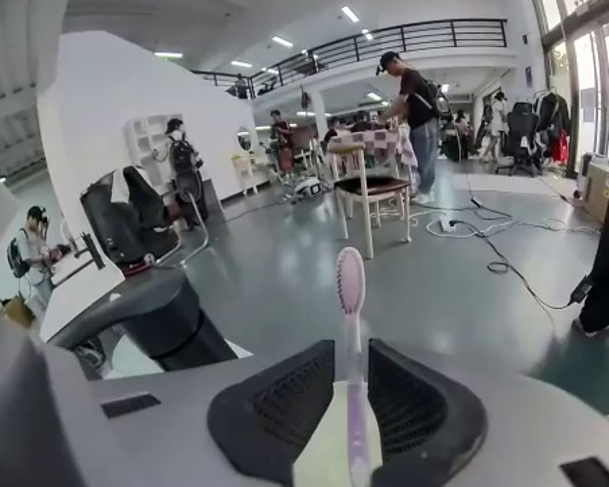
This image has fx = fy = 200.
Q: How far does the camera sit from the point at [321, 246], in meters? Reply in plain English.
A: From the viewpoint of this photo, the point at [321, 246] is 1.514 m away.
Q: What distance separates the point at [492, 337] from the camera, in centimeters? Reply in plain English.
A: The point at [492, 337] appears at a camera distance of 50.3 cm.
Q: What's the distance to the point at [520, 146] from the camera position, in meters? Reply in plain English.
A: The point at [520, 146] lies at roughly 1.715 m from the camera.
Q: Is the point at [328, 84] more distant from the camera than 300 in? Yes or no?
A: No.
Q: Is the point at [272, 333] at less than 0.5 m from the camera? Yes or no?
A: No.
